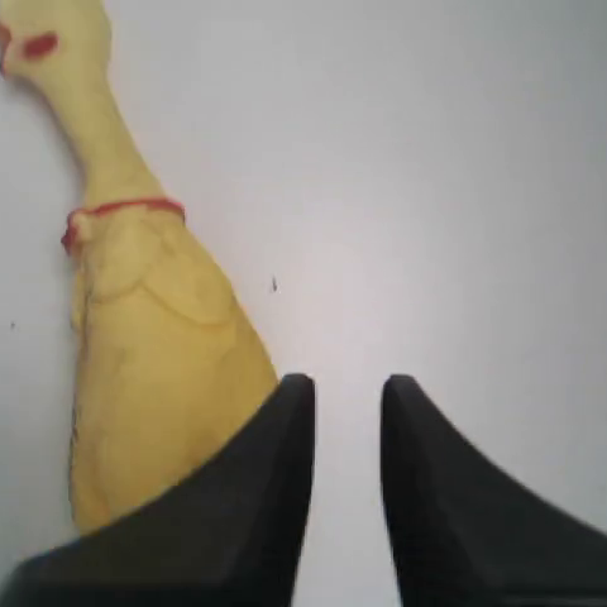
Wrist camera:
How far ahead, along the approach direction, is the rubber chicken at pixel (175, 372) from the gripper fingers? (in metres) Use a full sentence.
Moving straight along its axis, the tool tip reaches the level of the rubber chicken at pixel (175, 372) after 0.098 metres.
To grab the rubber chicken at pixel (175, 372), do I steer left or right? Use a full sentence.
Compared with the jaws, the rubber chicken at pixel (175, 372) is off to the left.
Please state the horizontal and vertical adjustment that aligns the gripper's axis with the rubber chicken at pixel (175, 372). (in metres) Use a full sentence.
Aligning the claw with the rubber chicken at pixel (175, 372) in gripper coordinates takes 0.060 metres to the left and 0.036 metres down.
